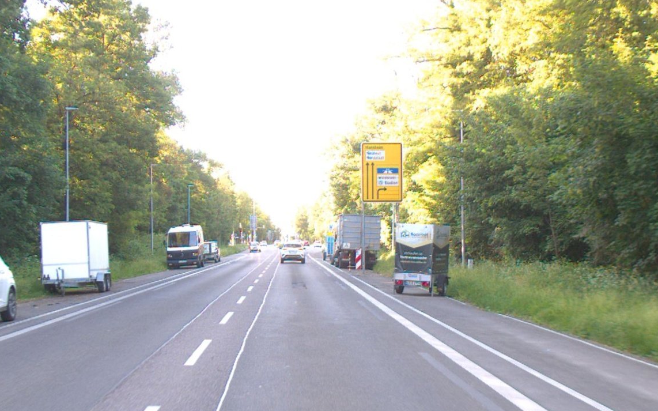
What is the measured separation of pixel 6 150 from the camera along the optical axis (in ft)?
152

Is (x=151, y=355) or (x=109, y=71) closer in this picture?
(x=151, y=355)

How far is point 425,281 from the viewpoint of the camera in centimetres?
2851

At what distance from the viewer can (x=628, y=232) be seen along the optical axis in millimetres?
29026

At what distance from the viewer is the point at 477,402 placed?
9.31m

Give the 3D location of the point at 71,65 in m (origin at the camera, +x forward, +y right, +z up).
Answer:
(59.83, -16.53, 8.56)

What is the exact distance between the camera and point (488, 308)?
24271 mm

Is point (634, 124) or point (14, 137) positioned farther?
point (14, 137)

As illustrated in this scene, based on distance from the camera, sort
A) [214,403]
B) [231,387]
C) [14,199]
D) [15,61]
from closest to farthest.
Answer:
1. [214,403]
2. [231,387]
3. [14,199]
4. [15,61]

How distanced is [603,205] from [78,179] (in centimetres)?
3619

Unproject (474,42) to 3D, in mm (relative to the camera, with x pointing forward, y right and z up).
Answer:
(56344, 8711, 9307)

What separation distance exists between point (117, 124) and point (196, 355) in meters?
52.8

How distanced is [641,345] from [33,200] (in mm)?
38559

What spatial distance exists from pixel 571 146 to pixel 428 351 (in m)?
16.1

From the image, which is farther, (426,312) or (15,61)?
(15,61)

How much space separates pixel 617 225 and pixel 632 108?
395cm

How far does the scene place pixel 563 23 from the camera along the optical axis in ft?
70.4

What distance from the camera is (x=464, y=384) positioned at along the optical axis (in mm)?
10451

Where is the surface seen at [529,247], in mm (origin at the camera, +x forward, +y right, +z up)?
(41941, 8990, -1778)

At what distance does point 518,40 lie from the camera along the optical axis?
52.0m

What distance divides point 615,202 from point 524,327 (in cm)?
1224

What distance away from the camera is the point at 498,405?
9079 millimetres

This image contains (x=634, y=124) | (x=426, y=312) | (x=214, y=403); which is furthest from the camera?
(x=634, y=124)
